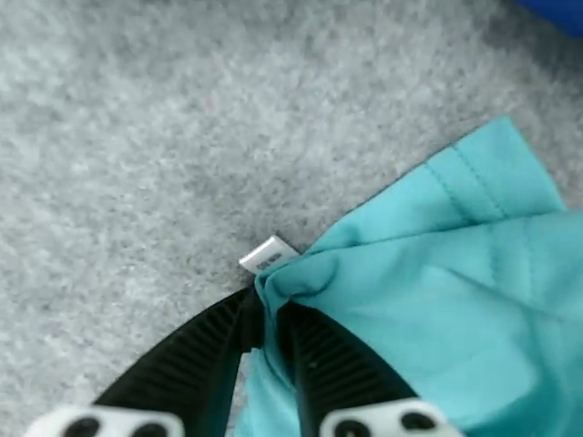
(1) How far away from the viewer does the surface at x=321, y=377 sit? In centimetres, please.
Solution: 8.6
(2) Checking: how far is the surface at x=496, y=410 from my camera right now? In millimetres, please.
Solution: 121
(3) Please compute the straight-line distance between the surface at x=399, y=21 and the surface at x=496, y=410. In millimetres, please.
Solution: 110
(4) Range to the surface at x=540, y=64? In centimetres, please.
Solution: 8.7
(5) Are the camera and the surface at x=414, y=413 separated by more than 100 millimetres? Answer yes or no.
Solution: No.
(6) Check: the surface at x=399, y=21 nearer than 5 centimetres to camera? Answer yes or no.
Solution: No.
